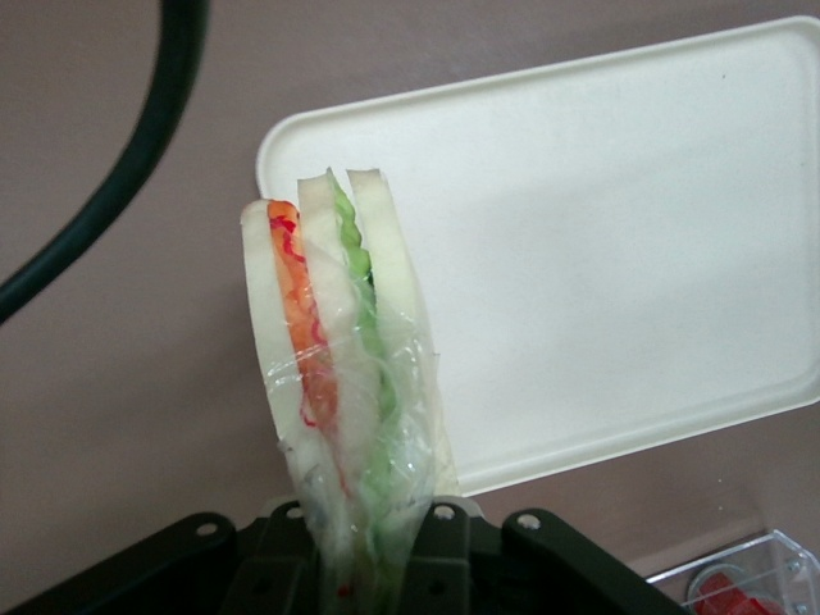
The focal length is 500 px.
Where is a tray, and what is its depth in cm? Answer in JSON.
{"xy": [614, 256], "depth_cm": 33.5}
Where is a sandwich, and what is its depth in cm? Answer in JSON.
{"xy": [340, 386], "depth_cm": 11.9}
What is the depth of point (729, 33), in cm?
31.6
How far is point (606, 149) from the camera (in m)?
0.321
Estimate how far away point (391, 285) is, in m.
0.132
